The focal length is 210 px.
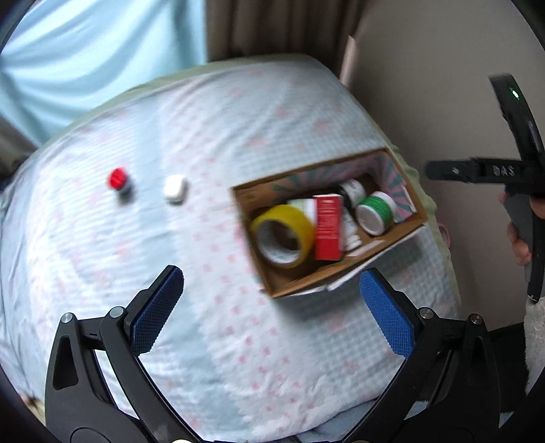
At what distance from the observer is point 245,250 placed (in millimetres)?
377

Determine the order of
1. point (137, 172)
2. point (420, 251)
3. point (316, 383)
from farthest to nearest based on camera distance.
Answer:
point (137, 172) → point (420, 251) → point (316, 383)

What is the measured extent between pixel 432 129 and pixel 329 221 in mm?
512

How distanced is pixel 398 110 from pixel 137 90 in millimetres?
912

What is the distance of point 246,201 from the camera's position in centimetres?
35.3

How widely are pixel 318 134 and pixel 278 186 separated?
221mm

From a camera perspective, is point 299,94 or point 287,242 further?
point 299,94

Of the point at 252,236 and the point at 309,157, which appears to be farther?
the point at 309,157

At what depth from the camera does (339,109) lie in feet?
1.725

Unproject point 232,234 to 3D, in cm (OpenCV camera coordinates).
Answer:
(-7.6, 5.0, 38.5)

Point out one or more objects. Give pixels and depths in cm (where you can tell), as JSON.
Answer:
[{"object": "red cap", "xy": [118, 179], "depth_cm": 36.8}, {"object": "bed", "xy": [204, 323], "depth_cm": 31.8}, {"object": "green light", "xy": [513, 92]}]

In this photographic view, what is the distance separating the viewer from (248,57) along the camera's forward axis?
24.37 inches

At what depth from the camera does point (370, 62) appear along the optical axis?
0.596 meters

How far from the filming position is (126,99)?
49.6 centimetres

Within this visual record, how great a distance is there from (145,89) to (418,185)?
886mm

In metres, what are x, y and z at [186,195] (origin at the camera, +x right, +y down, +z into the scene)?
(-0.178, -0.027, 0.407)

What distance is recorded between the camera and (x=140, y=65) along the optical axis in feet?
2.030

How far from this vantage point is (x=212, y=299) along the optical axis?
13.32 inches
